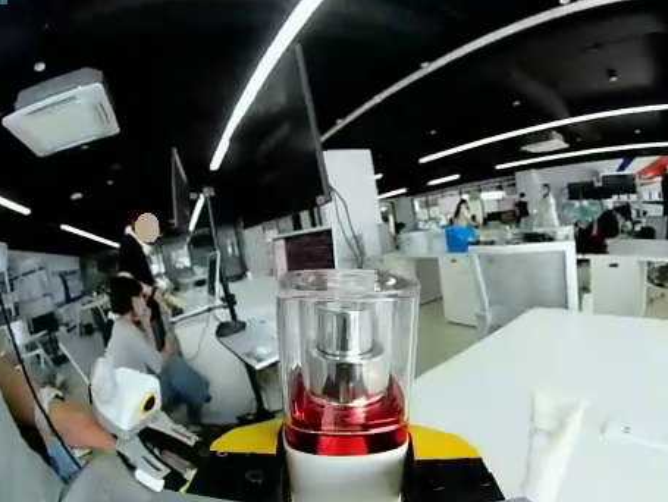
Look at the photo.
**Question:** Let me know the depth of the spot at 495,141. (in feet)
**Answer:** roughly 15.1 ft

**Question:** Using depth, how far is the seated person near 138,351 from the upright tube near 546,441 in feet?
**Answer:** roughly 5.4 ft

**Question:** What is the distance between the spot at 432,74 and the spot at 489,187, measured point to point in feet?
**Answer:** roughly 9.9 ft

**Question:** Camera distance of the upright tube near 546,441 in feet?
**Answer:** roughly 0.7 ft

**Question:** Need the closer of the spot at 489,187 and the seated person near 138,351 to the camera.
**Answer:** the seated person near 138,351

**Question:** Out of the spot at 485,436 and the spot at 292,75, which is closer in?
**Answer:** the spot at 485,436

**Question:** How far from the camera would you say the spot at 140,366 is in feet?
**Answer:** roughly 4.1 ft

